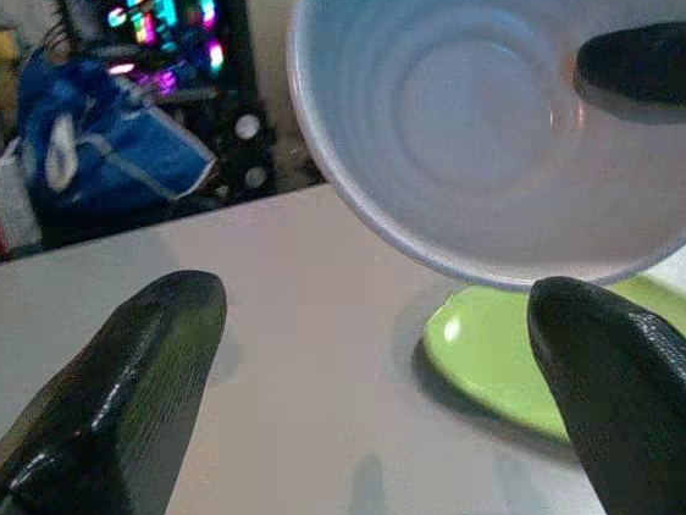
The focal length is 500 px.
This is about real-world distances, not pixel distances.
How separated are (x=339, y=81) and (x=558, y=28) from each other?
0.088 metres

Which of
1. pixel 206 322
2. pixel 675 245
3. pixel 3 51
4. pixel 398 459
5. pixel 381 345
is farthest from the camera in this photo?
pixel 3 51

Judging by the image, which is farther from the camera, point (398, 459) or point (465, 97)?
point (398, 459)

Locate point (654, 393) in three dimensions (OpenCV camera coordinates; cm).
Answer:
(4.1, 1.8, 6.5)

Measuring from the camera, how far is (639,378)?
6.8 centimetres

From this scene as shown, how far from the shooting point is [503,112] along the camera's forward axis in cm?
18.9

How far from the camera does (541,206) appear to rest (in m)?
0.177

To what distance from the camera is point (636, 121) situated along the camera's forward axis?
17.9 cm

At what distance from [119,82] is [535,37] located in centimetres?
76.5

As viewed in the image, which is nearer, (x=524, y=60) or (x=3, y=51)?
(x=524, y=60)

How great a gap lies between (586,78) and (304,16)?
0.364 ft

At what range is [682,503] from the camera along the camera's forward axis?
0.062 meters

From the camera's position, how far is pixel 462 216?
0.176 metres

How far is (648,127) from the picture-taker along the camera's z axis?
0.177 meters

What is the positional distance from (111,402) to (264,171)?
104.1cm

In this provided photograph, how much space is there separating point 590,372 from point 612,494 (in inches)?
0.73

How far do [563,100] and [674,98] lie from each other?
0.119 feet

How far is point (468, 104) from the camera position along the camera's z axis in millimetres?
188

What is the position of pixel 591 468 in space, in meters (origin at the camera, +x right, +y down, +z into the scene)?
(0.041, 0.035, 0.083)

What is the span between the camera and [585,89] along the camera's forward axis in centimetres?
18.7

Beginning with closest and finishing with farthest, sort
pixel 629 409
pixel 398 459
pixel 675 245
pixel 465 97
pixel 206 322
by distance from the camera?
1. pixel 629 409
2. pixel 206 322
3. pixel 675 245
4. pixel 465 97
5. pixel 398 459

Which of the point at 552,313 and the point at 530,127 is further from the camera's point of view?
the point at 530,127

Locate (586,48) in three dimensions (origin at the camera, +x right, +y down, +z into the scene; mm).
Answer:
(90, -77, 180)
